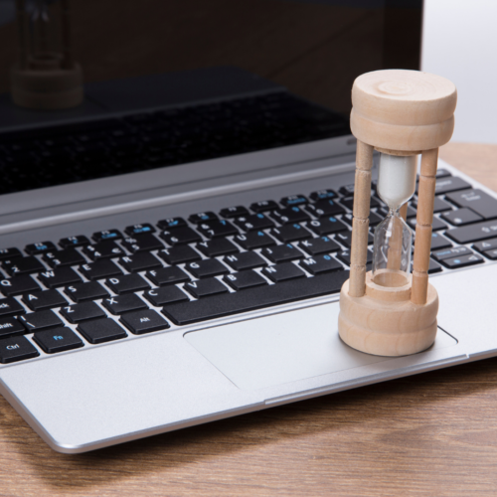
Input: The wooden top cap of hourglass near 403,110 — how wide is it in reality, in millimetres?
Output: 36 millimetres
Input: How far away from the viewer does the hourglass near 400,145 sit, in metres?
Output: 0.442 metres
